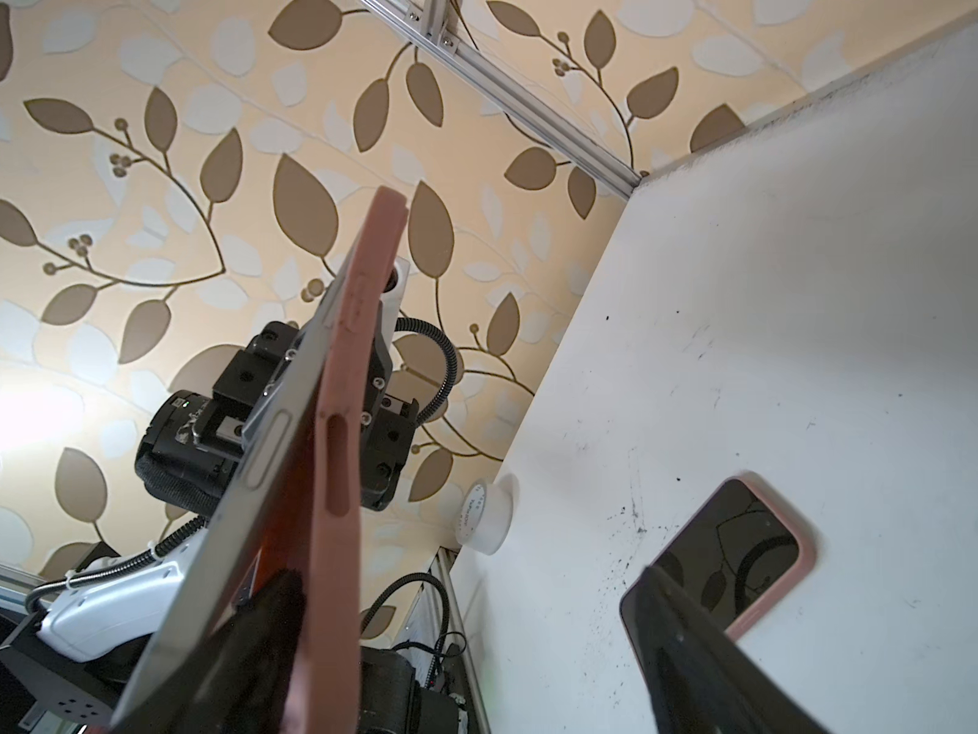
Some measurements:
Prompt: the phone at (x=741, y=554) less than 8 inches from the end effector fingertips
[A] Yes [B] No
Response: B

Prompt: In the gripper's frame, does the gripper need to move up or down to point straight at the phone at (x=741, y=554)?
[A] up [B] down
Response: B

